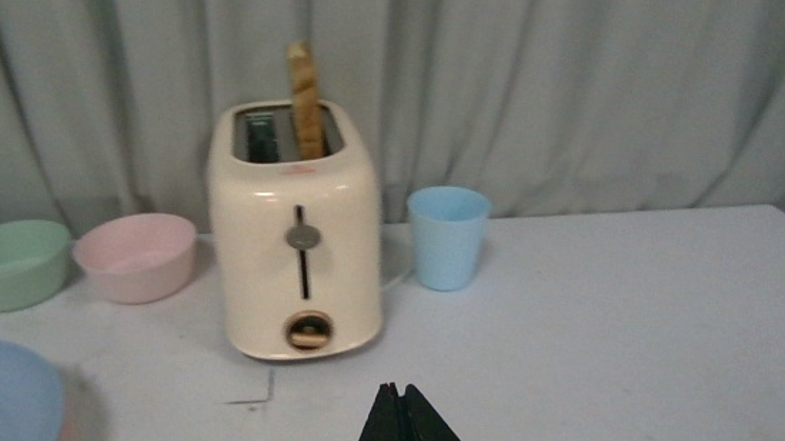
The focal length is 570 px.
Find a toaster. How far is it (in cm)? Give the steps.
Pixel: (294, 221)
Edge pixels: (213, 234), (379, 224)
Apparent size = sqrt((379 - 213)^2 + (234 - 224)^2) = 166 px
Actual size ≈ 12.4 cm
Distance = focal length * actual size / apparent size = 570 * 12.4 / 166 = 42.6 cm
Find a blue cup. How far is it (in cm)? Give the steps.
Pixel: (450, 269)
Edge pixels: (447, 186), (459, 287)
Apparent size = sqrt((459 - 447)^2 + (287 - 186)^2) = 102 px
Actual size ≈ 10.2 cm
Distance = focal length * actual size / apparent size = 570 * 10.2 / 102 = 57.0 cm
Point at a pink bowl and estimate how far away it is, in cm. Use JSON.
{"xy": [139, 247], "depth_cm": 60.9}
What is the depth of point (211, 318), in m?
0.53
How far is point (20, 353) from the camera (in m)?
0.44
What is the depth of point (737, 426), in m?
0.41
